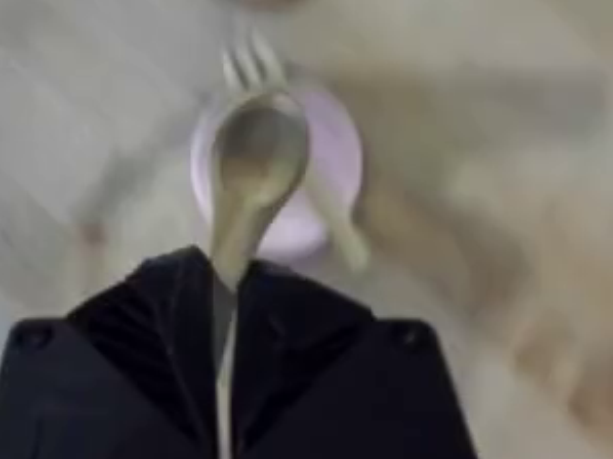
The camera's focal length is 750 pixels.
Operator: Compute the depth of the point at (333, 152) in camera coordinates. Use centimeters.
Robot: Somewhere near 35.0 cm.
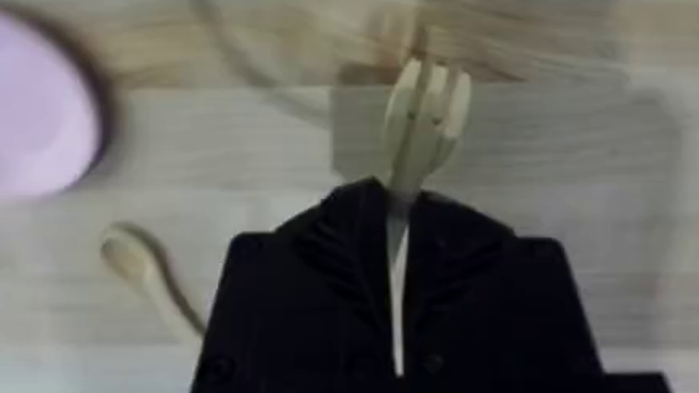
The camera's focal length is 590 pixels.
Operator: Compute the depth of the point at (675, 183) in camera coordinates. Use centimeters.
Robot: Somewhere near 23.3 cm.
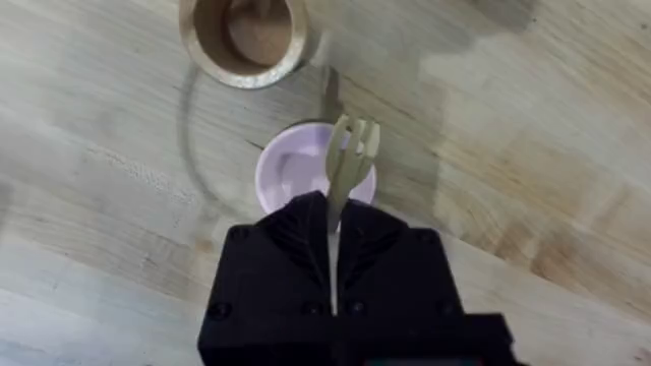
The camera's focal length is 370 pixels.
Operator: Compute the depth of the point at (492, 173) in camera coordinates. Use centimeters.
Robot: Somewhere near 26.0 cm.
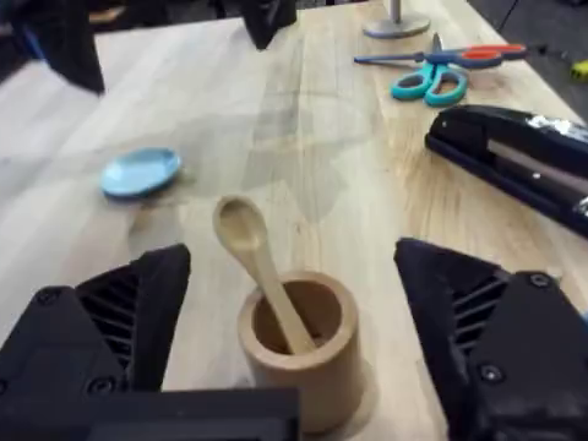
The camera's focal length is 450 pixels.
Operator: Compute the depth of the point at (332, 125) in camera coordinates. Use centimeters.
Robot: Somewhere near 47.2 cm.
